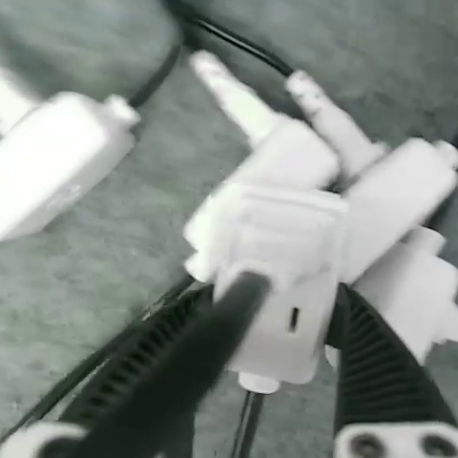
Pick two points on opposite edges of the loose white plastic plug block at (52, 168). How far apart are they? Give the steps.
Actual span ≈ 3.1 cm
Opposite edges: (15, 124), (78, 199)
Apparent span = √((78 − 15)² + (199 − 124)²) = 98 px
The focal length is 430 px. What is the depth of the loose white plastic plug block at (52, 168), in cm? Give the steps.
Distance = focal length × actual span ÷ apparent span = 430 × 3.1 ÷ 98 = 13.6 cm
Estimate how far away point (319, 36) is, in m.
0.149
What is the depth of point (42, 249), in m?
0.158
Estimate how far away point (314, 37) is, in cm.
14.9
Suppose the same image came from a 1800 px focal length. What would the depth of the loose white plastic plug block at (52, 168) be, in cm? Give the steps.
Distance = focal length × actual span ÷ apparent span = 1800 × 3.1 ÷ 98 = 56.9 cm
